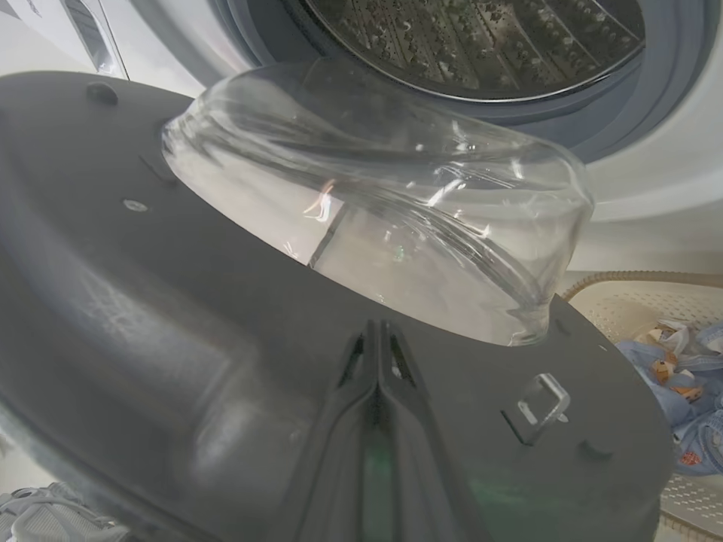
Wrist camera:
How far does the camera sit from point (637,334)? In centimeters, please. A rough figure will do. ~46 cm.
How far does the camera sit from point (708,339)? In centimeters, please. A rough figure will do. ~40 cm.
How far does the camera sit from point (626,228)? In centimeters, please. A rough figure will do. ~36 cm.
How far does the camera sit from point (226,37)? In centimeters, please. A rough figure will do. ~25 cm.
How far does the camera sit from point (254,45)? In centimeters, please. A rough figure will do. ~25 cm.
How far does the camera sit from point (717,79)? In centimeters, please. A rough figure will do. ~17 cm.
